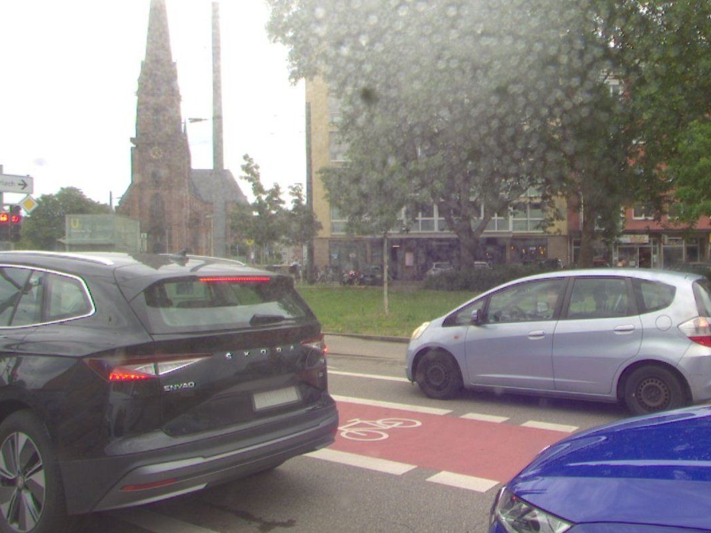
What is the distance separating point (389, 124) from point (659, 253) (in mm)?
37508

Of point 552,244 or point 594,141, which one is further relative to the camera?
point 552,244

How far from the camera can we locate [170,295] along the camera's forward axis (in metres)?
3.85

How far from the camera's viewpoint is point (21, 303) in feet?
14.2

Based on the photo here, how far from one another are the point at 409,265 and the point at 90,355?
156ft

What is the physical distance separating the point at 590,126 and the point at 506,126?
16.1 ft

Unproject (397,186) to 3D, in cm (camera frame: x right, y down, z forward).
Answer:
(119, -213, 1821)

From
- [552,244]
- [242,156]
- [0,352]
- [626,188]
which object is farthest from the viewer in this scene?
[552,244]

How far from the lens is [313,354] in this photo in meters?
4.27

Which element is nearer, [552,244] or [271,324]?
[271,324]

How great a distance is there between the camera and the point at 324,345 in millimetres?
4476

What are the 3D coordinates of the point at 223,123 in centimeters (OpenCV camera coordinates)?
(-452, -481, 2385)

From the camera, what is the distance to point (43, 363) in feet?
12.4

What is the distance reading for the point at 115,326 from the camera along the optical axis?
11.9 feet

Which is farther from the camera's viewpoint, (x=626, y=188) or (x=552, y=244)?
(x=552, y=244)

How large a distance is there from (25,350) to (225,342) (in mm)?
1091

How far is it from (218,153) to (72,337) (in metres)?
20.7

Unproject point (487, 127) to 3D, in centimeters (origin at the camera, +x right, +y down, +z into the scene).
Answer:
(611, -619, 2988)

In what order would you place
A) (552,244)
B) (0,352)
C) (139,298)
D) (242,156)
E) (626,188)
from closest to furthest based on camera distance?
(139,298)
(0,352)
(242,156)
(626,188)
(552,244)

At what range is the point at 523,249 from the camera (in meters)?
54.9

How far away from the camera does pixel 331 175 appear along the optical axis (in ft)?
140

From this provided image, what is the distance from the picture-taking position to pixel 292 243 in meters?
38.2

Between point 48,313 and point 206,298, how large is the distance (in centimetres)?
85
